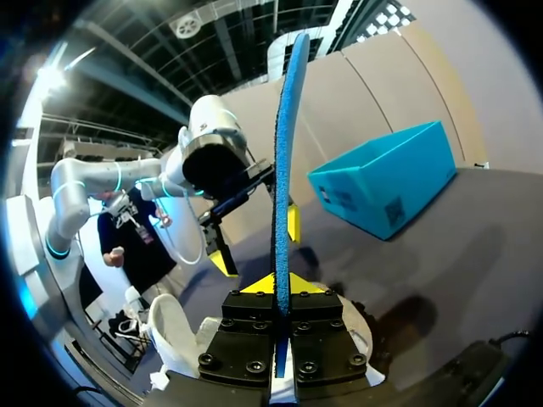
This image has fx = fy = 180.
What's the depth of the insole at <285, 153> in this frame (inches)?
3.3 inches.
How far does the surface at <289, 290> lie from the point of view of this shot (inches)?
3.5 inches.
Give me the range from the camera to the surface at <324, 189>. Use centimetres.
49.3 centimetres.
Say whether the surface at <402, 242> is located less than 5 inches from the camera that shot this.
No.
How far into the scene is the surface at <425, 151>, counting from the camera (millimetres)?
264 millimetres.
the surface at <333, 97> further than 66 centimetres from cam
Yes.
